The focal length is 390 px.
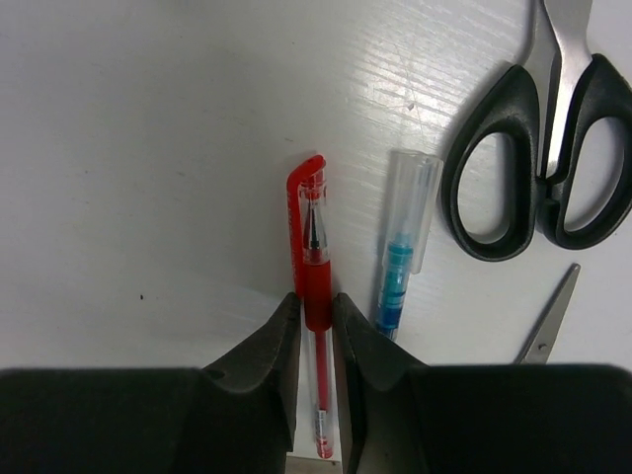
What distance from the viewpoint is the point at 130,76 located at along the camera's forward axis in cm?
10.9

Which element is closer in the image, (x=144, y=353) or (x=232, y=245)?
(x=232, y=245)

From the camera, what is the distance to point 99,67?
0.354 feet

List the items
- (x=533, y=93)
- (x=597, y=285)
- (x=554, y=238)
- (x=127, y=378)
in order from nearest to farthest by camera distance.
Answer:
(x=127, y=378)
(x=533, y=93)
(x=554, y=238)
(x=597, y=285)

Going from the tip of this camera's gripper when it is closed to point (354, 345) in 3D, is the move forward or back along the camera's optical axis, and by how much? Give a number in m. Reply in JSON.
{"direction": "back", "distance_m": 0.058}

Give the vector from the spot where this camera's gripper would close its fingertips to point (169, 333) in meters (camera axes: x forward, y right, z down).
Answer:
(0.007, -0.059, 0.014)

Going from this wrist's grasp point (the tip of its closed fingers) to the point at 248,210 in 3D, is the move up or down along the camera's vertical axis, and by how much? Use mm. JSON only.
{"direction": "up", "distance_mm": 33}

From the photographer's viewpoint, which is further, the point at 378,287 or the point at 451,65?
the point at 378,287

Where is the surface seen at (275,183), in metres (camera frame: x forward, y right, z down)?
(0.126, -0.015, -0.018)

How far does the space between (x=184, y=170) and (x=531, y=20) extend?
0.110 metres

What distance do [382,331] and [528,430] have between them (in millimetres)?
123

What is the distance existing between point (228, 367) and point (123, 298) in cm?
9.0

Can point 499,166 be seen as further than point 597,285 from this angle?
No

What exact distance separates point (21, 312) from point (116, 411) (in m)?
0.153

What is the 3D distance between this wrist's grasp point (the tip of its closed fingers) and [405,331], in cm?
4.1

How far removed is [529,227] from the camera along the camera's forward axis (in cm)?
12.8

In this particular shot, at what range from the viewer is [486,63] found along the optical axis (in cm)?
11.1

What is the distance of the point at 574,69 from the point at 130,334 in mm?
177

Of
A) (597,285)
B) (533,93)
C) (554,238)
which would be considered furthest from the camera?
(597,285)

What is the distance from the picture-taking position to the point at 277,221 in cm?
13.3

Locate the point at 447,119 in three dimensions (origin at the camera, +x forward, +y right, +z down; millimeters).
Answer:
(118, 39, -37)

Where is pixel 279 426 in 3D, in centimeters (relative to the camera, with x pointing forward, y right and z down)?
(7.1, -0.8, 3.4)

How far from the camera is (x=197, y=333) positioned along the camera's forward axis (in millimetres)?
156

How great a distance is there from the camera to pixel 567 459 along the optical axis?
29mm

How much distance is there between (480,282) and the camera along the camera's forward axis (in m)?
0.149

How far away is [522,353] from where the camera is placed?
168mm

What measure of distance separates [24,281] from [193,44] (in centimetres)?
10.7
